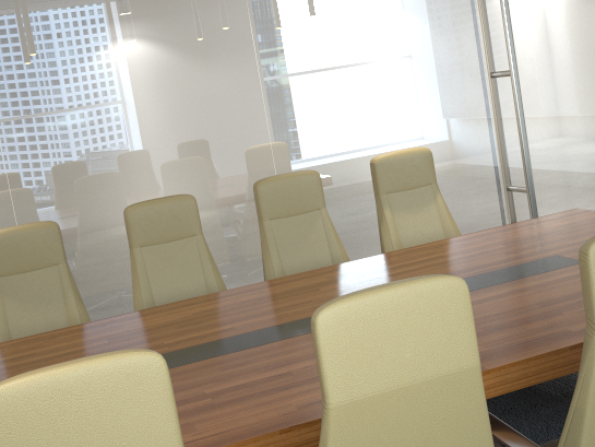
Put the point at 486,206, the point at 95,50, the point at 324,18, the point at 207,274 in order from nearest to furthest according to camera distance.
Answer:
the point at 207,274 < the point at 95,50 < the point at 324,18 < the point at 486,206

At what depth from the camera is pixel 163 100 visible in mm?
7475

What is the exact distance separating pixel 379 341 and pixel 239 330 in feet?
6.60

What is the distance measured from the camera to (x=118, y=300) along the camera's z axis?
24.6ft

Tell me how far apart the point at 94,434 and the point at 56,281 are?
345cm

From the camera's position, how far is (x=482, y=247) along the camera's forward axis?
530cm

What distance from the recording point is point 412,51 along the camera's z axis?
317 inches

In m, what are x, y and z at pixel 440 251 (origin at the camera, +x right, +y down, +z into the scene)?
(0.80, 0.16, 5.38)

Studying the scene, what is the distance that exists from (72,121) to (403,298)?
528cm

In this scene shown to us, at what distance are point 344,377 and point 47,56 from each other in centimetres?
538

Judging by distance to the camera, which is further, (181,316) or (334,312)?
(181,316)

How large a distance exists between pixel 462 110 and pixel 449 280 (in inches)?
233

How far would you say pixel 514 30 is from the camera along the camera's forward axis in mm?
8367

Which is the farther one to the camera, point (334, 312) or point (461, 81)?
point (461, 81)

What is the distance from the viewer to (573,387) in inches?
215

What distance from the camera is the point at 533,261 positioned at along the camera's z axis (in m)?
4.75

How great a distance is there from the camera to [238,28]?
7.60 m

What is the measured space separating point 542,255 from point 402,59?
3544mm

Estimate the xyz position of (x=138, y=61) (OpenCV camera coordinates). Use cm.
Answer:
(-121, -123, 739)

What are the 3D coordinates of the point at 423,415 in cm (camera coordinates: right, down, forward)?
(33, 50, 255)

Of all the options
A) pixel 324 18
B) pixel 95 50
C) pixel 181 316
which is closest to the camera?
pixel 181 316

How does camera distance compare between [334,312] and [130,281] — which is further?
[130,281]

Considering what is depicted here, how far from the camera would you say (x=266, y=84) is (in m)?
7.71
